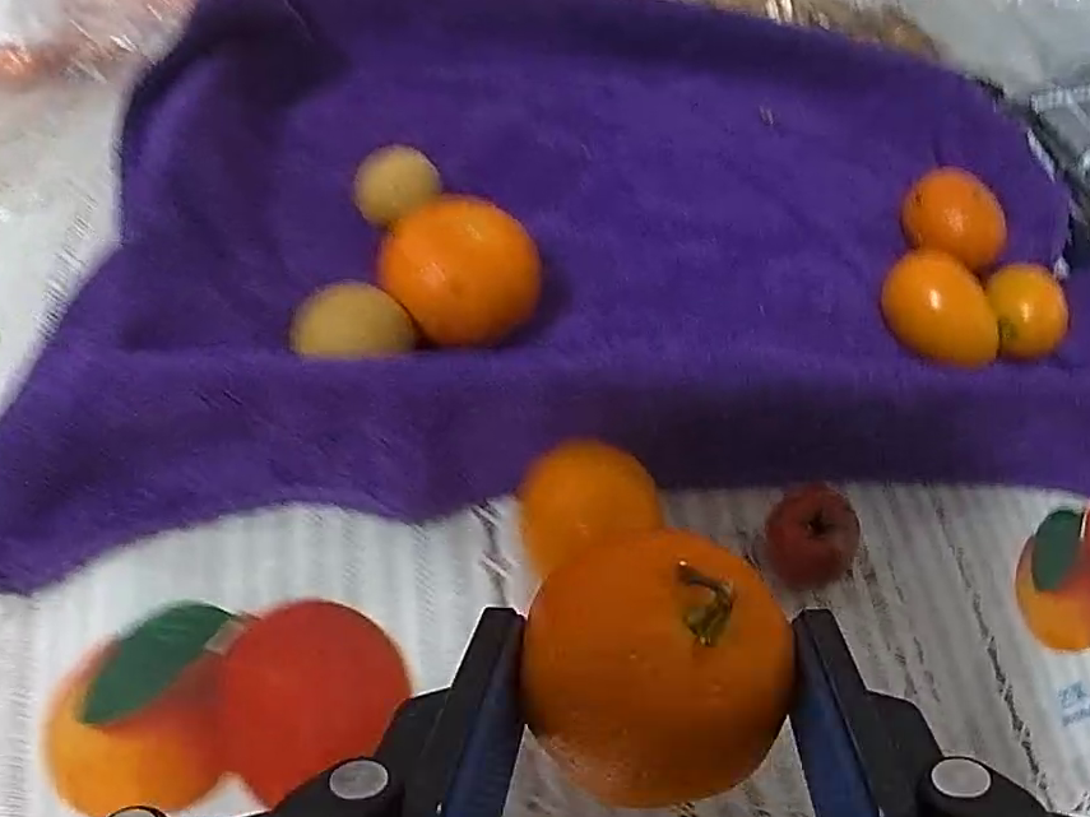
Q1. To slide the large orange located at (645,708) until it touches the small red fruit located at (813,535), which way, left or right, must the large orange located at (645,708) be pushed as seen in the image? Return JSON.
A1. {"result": "right"}

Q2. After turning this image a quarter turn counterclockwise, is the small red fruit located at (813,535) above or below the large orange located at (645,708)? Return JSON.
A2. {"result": "above"}

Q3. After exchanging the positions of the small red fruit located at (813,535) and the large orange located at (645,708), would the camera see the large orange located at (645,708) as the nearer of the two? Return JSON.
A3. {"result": "no"}

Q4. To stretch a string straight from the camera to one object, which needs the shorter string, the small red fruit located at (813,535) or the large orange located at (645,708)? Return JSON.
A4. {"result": "the large orange"}

